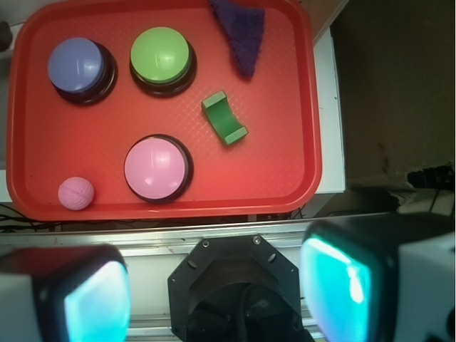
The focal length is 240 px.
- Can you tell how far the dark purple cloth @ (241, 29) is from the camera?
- 11.7in
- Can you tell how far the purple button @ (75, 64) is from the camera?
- 11.2in
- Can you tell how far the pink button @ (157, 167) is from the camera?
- 10.8in
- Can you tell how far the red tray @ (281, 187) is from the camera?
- 12.2in
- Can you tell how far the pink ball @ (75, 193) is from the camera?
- 10.8in
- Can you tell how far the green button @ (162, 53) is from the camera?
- 11.2in
